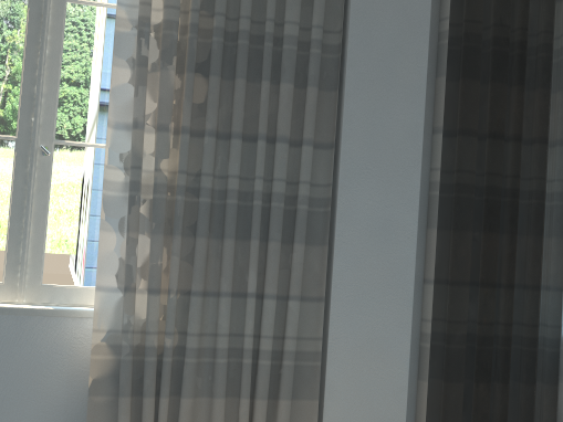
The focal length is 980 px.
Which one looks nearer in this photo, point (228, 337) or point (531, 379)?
point (228, 337)

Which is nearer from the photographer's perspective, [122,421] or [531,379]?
[122,421]

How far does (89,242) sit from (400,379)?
1.46 metres

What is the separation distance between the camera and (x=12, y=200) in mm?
4132

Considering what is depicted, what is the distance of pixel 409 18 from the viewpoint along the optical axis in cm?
430

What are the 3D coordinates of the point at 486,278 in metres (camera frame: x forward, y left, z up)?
(4.34, -0.91, -0.30)

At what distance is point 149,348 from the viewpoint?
4026 mm

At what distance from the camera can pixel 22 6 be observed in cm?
416

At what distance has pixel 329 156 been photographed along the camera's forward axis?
4261 millimetres

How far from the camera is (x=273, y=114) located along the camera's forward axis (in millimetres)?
4225

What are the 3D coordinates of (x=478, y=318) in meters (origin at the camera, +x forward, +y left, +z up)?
(4.34, -0.88, -0.48)

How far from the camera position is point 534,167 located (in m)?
4.42

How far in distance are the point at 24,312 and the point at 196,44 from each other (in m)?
1.29

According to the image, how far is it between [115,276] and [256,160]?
75 cm

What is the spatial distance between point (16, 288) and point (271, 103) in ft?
4.29

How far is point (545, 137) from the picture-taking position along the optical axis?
4414 mm

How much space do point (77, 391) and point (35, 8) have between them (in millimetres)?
1599

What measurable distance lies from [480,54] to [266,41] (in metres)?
0.98

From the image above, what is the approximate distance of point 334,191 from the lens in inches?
168

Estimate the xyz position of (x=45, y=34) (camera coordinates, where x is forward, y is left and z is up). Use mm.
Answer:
(4162, 982, 739)
